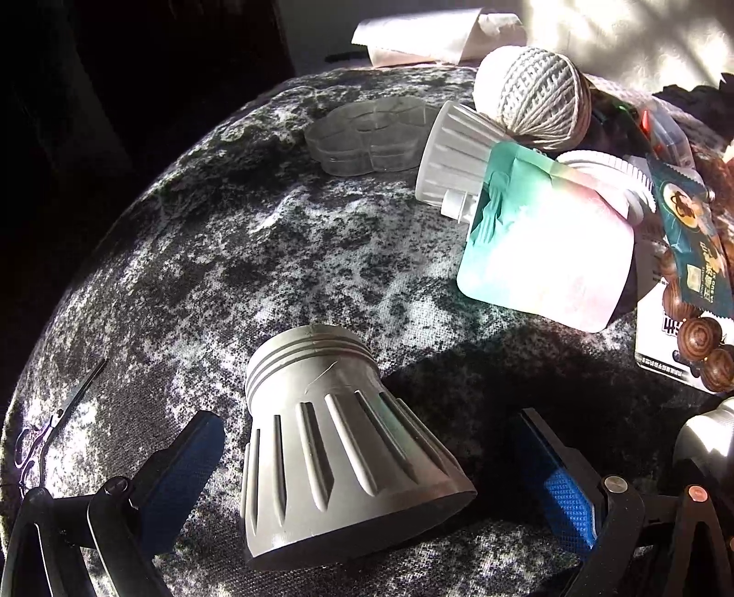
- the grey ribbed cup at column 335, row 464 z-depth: 5.6 cm.
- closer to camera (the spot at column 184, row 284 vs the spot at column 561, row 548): The spot at column 561, row 548.
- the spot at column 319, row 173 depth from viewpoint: 20.4 cm.
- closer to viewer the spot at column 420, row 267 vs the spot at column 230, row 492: The spot at column 230, row 492.
